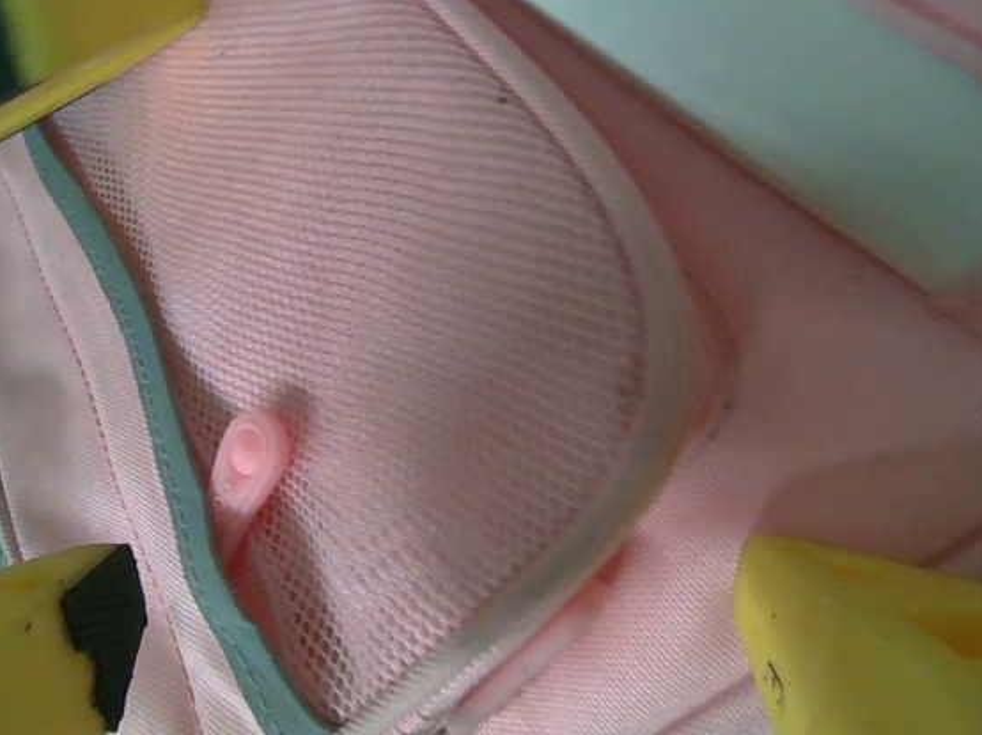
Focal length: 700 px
Distance, please: fingertips to the bag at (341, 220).
A: 6 cm B: 3 cm C: 12 cm D: 1 cm
=> A
